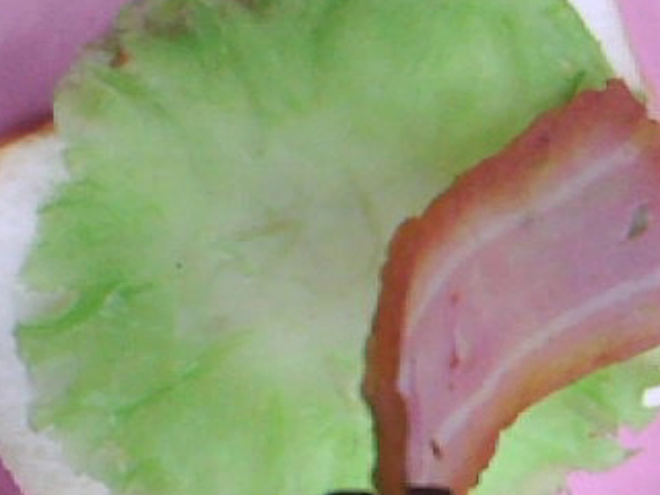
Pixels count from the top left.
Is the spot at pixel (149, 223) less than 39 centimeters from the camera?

Yes.

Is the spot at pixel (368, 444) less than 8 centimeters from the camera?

No.

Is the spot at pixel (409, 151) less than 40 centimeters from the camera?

Yes.

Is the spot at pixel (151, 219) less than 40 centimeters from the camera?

Yes.

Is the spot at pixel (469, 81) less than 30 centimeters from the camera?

Yes.

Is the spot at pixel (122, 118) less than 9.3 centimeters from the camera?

No.

